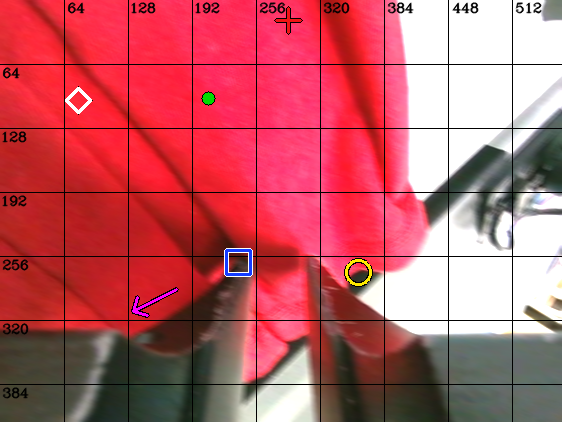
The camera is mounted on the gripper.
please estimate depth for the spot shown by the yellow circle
24.5 cm
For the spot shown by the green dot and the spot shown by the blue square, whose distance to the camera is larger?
the spot shown by the blue square
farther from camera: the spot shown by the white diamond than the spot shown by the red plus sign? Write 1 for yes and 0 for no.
0
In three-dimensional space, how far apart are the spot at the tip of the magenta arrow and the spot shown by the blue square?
3.8 cm
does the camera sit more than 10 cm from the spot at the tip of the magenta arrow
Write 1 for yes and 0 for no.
1
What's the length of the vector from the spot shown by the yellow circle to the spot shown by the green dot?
16.9 cm
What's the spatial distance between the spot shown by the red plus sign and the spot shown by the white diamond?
6.4 cm
